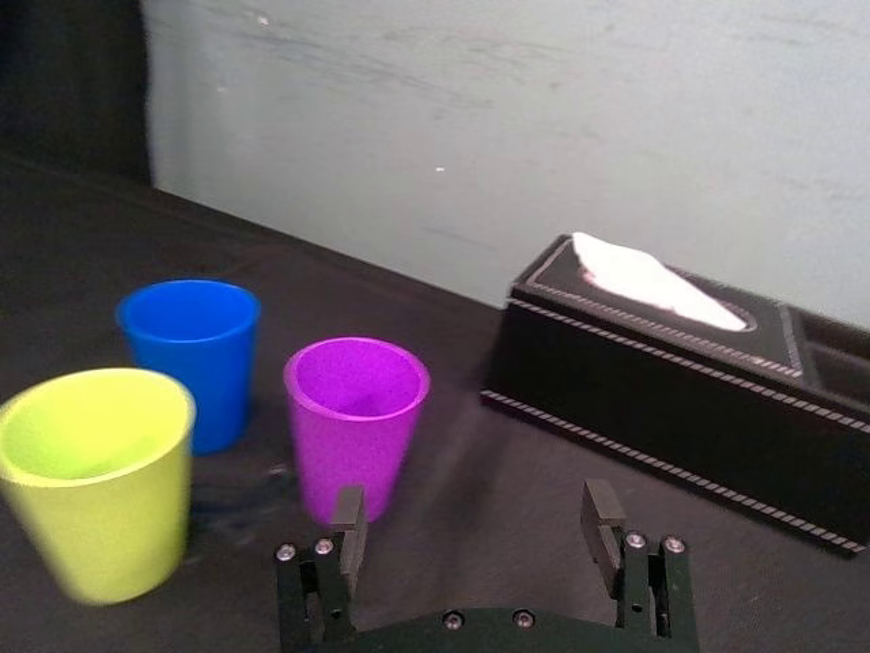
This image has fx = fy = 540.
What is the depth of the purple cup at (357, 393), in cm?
27.0
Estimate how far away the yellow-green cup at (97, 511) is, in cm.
22.0
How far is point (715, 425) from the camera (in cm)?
31.0
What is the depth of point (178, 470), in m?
0.205
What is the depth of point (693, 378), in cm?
30.4
